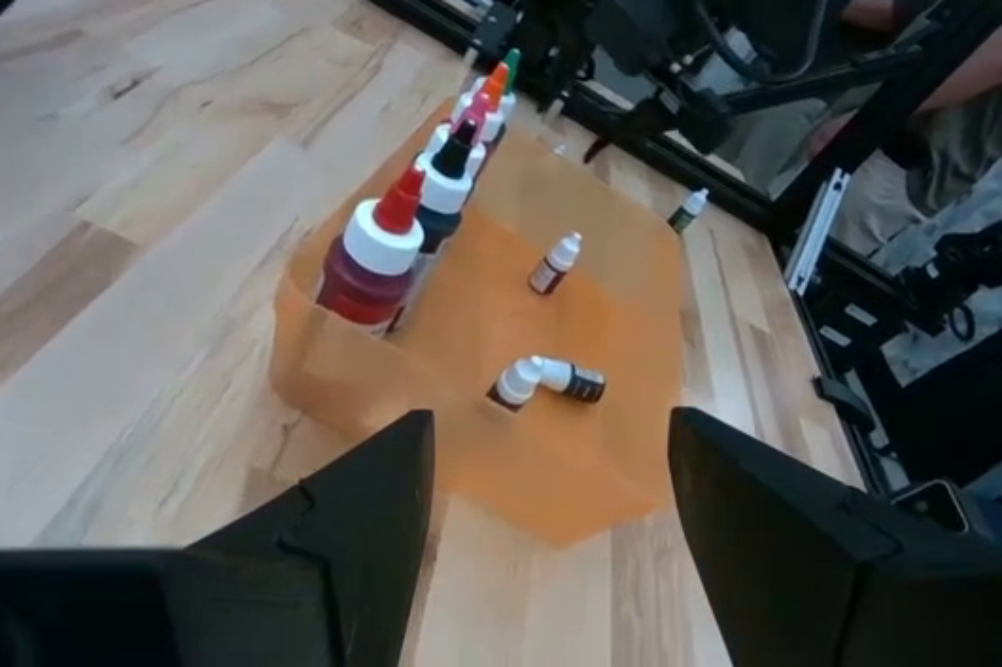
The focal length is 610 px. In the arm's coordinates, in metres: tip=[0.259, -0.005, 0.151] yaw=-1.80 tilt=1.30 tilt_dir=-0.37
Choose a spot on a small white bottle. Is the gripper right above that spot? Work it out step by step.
Small white bottle: at (558, 261)
Going straight down, the gripper lands: below the image
Error right in the image ≈ 0.082 m
Error up in the image ≈ 0.277 m
Image right, in the arm's axes = (cos(yaw), sin(yaw)) = (cos(-1.80), sin(-1.80)) = (-0.227, -0.974)
Image up, in the arm's axes = (-sin(yaw), cos(yaw)) = (0.974, -0.227)
Move = error right × image right + error up × image up = 0.082 × (-0.227, -0.974) + 0.277 × (0.974, -0.227) = (0.251, -0.143) m
New position = tip + move = (0.259, -0.005) + (0.251, -0.143) = (0.510, -0.148) m
Distance to move = √(0.251² + (-0.143)²) = 0.289 m
Lined up (within 0.02 m)? 0.289 ≥ 0.02, so no
